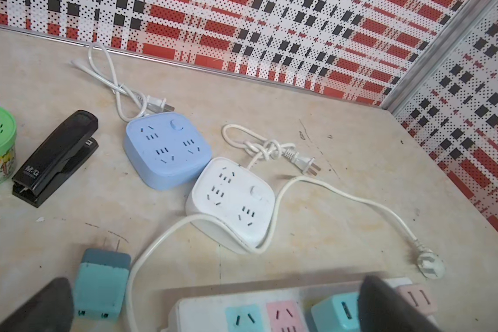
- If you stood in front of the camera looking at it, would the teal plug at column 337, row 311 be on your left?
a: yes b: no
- a: yes
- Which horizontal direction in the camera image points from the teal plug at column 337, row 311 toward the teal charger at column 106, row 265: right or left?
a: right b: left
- b: left
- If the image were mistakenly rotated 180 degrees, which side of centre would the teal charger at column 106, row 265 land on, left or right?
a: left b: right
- b: right
